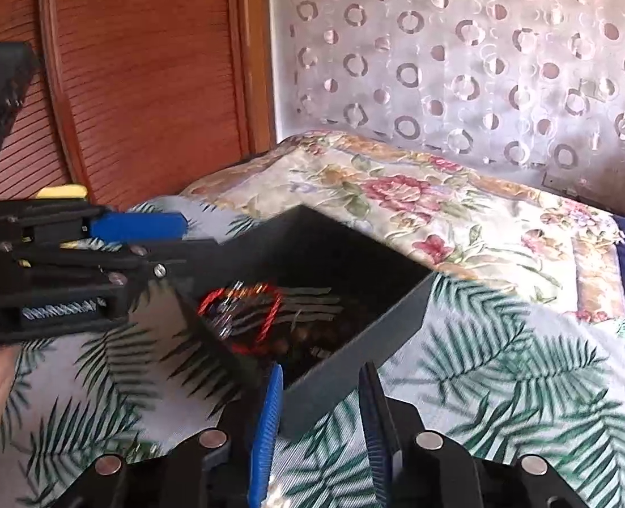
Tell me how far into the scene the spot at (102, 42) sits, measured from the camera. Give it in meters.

0.686 m

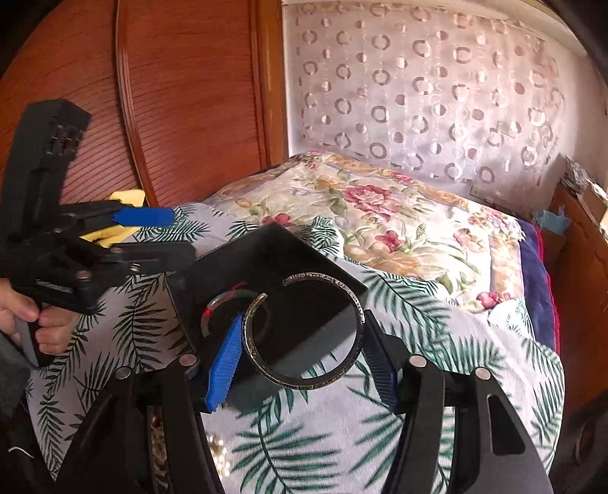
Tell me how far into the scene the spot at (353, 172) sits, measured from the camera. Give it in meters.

1.175 m

